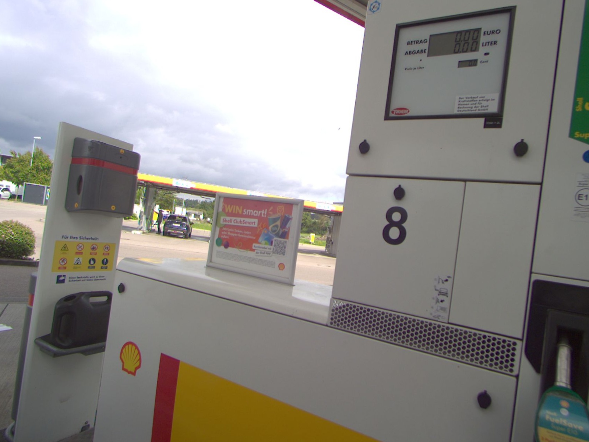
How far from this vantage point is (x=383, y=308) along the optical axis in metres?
8.97

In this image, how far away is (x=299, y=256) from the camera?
23954 millimetres

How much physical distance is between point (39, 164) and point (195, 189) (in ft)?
114

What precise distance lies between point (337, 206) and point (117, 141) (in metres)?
24.2

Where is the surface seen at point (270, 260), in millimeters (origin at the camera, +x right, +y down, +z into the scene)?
(-1200, 1966, 18502)

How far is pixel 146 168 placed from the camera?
2054 mm

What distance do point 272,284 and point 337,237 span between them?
17966mm

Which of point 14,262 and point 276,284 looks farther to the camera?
point 276,284

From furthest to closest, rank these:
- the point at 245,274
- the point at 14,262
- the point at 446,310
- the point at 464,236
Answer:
1. the point at 464,236
2. the point at 245,274
3. the point at 446,310
4. the point at 14,262

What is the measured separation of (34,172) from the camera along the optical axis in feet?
151

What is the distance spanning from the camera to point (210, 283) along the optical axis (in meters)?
8.93

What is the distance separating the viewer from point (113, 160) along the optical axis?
1.99m

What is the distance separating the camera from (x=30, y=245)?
837 cm

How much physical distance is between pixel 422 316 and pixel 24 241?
9.35 m

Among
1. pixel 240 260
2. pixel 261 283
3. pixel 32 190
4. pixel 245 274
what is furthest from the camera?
pixel 32 190

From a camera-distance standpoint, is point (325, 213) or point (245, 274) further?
point (325, 213)

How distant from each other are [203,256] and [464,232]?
19.5m

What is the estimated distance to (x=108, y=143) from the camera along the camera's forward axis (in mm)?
2154

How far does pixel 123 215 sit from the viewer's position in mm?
2044

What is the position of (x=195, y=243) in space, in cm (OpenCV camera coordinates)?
(-614, 135, 2269)

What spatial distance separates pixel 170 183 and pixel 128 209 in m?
22.9

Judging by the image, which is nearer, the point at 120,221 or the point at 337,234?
the point at 120,221

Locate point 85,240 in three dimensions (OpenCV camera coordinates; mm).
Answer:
(-9078, 839, 15934)
